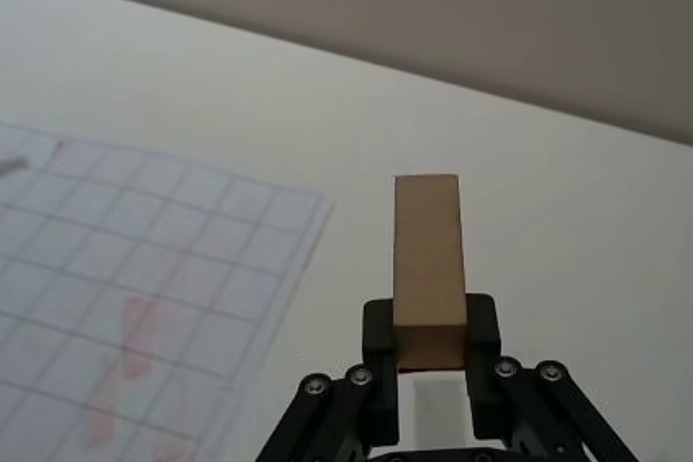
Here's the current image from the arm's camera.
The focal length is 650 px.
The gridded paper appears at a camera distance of 31.8 centimeters.
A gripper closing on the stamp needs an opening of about 1.8 centimeters.
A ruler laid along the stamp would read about 5.0 centimeters.
